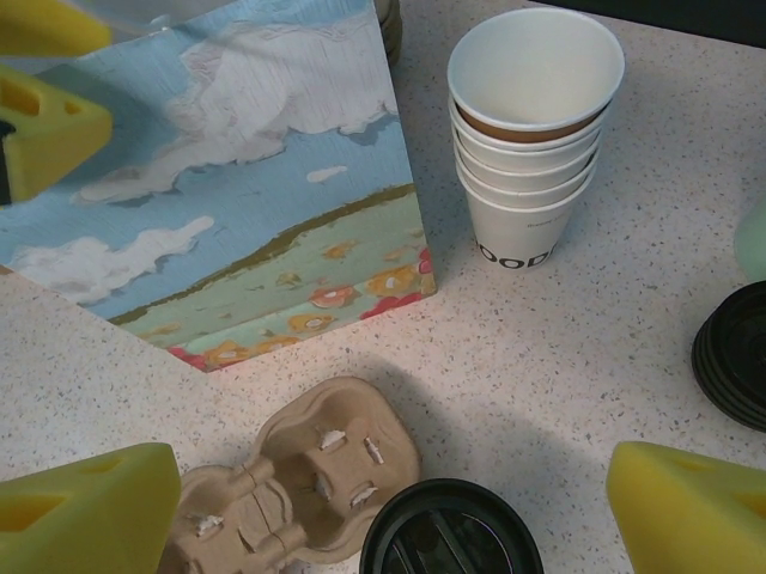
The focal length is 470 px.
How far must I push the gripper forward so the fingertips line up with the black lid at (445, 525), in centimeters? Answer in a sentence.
Along the tool axis, the black lid at (445, 525) sits beyond the tool tip by 8 cm.
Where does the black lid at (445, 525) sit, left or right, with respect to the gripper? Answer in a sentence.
To reach the black lid at (445, 525), the hand has to go right.
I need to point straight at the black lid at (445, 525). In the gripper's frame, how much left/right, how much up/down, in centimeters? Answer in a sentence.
The in-plane displacement from the gripper axis to the black lid at (445, 525) amounts to 3 cm to the right and 13 cm down.
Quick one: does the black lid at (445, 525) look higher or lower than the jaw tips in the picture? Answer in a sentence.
In the picture, the black lid at (445, 525) appears lower than the jaw tips.
